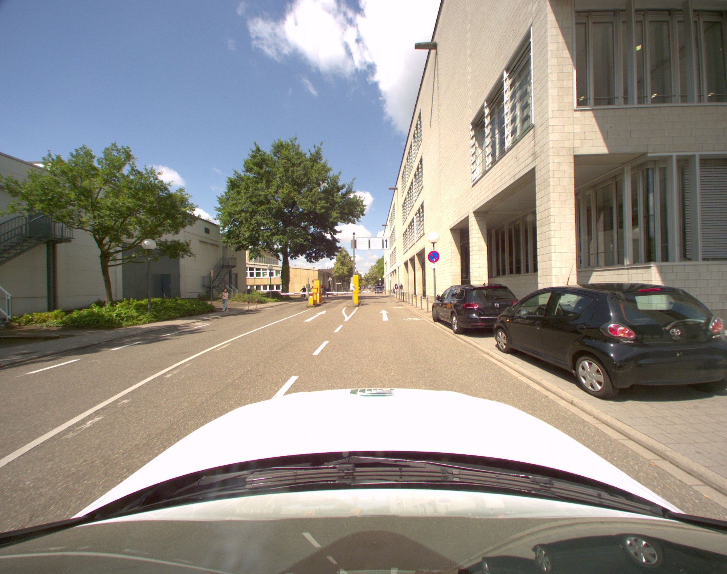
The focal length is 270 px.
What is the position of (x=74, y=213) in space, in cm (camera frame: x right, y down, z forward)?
(-1281, -309, 1185)

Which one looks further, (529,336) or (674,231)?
(674,231)

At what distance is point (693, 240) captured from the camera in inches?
290

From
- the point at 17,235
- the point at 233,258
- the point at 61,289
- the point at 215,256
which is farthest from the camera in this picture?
the point at 233,258

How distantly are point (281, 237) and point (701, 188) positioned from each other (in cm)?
2720

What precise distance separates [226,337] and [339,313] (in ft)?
23.5

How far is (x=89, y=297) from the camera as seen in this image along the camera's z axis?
16761 millimetres

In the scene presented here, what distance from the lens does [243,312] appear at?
18.0 meters

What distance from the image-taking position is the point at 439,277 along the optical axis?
63.9ft

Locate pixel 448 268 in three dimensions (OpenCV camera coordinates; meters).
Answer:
(5.00, -1.08, 17.08)

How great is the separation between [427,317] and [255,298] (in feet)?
60.5

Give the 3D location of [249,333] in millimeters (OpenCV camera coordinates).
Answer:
(-4010, 1597, 9161)

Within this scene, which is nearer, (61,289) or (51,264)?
(51,264)

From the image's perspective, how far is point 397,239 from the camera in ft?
154

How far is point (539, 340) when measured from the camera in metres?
4.67

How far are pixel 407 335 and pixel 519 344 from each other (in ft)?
11.3

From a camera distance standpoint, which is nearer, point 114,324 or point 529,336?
point 529,336

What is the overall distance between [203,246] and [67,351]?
23781 mm

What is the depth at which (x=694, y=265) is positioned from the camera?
7269 millimetres

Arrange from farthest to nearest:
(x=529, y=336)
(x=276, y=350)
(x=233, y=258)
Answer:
(x=233, y=258) > (x=276, y=350) > (x=529, y=336)

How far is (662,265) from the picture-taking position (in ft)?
23.9

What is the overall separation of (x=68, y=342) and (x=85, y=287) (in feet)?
38.5

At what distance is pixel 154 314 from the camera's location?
13.3 m
